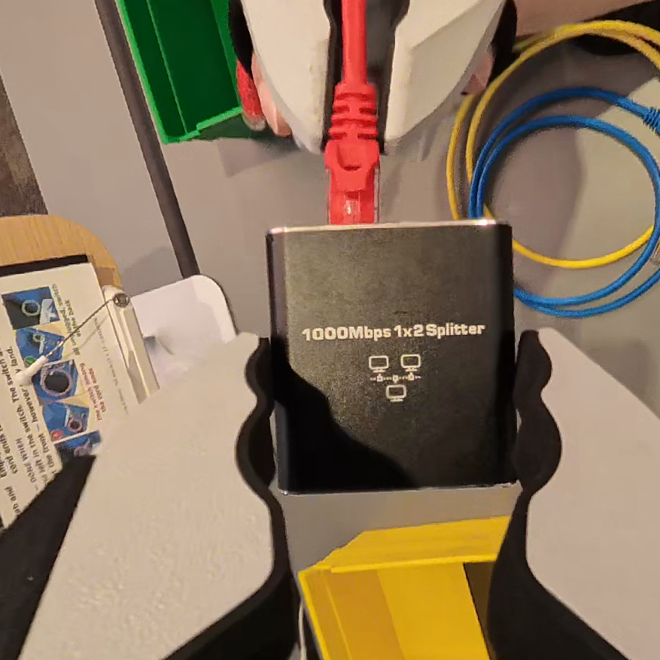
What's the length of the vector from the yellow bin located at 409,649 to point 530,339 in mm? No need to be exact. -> 578 mm
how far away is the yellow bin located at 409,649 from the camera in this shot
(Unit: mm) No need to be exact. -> 594 mm
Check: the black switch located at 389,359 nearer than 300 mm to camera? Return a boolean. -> true
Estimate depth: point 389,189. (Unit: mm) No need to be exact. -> 526 mm
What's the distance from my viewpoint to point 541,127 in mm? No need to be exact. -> 458 mm
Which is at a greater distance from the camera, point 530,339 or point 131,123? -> point 131,123
